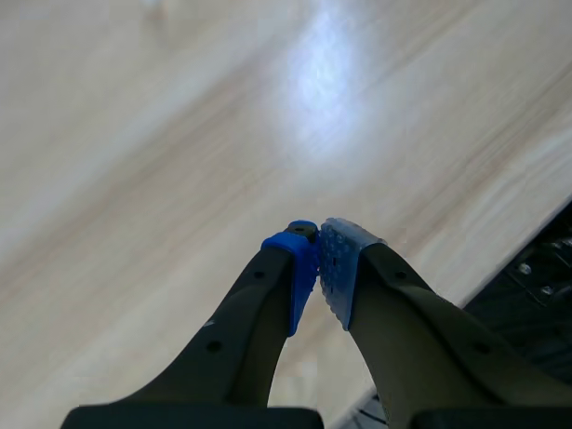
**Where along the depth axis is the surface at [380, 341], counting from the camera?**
That's 0.096 meters.

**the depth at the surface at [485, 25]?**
Depth: 0.233 meters.

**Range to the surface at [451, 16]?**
It's about 0.237 meters away.

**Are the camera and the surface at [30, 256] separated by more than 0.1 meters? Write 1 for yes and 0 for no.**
1

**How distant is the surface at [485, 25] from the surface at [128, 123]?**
approx 0.240 meters

